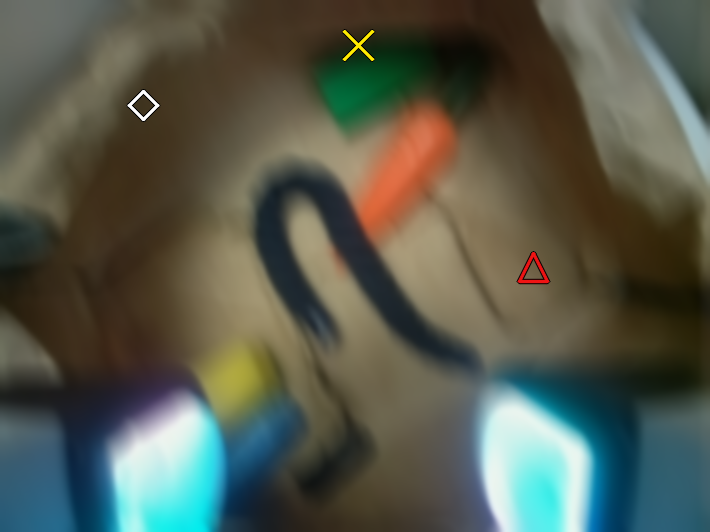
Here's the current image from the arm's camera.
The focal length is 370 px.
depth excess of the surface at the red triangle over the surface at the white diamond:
6.1 cm
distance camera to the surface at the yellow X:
18.1 cm
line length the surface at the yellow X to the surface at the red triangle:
15.0 cm
